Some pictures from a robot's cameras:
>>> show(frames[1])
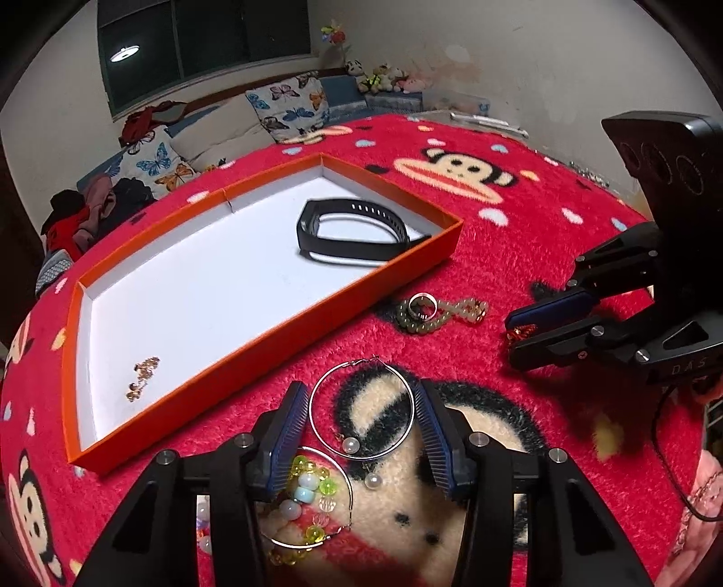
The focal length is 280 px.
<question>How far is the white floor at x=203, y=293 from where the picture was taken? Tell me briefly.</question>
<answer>Maybe 179 millimetres.</answer>
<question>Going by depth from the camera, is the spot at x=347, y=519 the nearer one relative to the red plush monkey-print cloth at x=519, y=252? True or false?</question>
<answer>True</answer>
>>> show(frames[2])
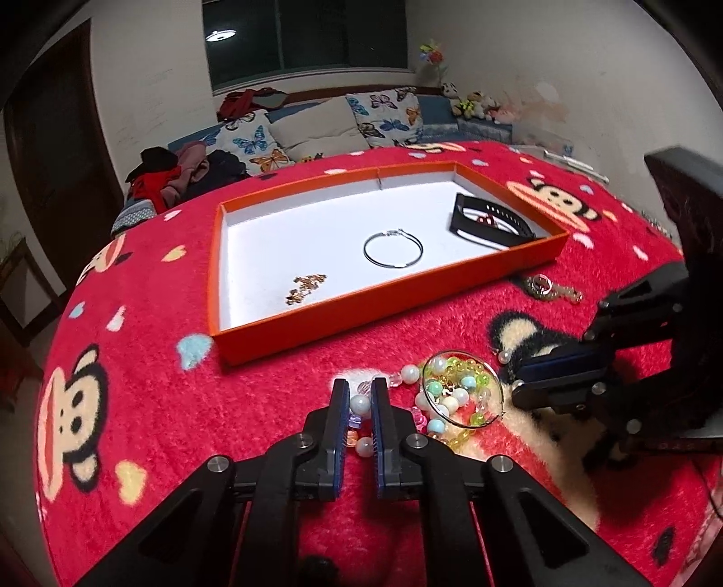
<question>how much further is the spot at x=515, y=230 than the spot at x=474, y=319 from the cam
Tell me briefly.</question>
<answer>Approximately 74 millimetres.</answer>
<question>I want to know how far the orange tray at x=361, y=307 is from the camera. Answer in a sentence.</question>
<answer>I'd estimate 158 millimetres.</answer>
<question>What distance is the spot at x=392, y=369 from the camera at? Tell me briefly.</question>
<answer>Estimated at 151 millimetres.</answer>
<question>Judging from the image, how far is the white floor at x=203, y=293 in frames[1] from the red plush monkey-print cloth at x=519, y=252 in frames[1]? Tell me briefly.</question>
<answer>approx 255 millimetres</answer>
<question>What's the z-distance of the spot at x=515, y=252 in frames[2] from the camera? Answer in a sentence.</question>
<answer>I'd estimate 178 millimetres.</answer>
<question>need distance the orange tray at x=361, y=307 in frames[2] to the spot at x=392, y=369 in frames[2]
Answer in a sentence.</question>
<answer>They're about 39 millimetres apart.</answer>
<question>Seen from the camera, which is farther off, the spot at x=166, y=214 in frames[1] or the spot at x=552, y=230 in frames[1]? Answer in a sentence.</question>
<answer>The spot at x=166, y=214 in frames[1] is more distant.</answer>
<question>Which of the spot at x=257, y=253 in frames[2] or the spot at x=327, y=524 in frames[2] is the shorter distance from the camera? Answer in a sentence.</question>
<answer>The closer one is the spot at x=327, y=524 in frames[2].</answer>
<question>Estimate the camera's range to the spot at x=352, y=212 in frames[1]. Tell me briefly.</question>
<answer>Estimated at 223 millimetres.</answer>
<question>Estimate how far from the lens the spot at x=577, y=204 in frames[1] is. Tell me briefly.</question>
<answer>264 millimetres.</answer>
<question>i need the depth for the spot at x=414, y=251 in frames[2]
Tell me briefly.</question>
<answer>221 millimetres or so.</answer>
